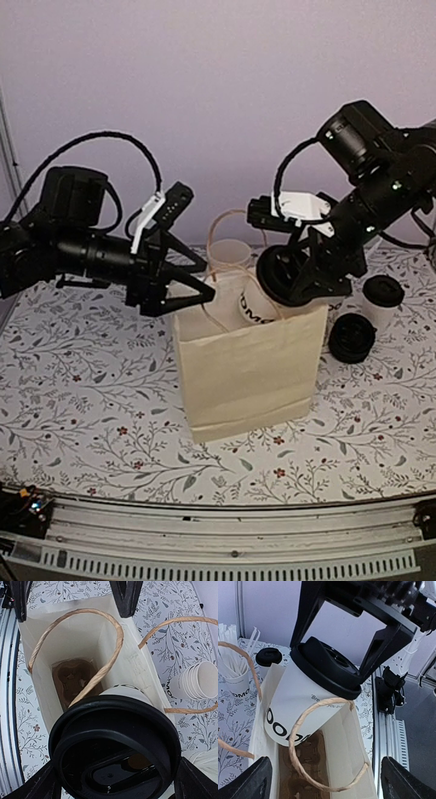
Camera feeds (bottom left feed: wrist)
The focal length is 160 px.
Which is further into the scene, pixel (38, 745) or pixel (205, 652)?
pixel (205, 652)
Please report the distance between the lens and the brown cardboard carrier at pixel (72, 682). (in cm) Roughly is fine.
37
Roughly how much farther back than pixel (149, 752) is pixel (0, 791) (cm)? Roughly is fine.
25
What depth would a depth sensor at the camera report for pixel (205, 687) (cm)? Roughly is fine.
33
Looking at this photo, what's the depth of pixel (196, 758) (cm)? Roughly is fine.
32
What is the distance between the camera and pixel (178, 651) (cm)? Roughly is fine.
48
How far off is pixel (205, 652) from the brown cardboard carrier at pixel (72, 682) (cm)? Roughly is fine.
50
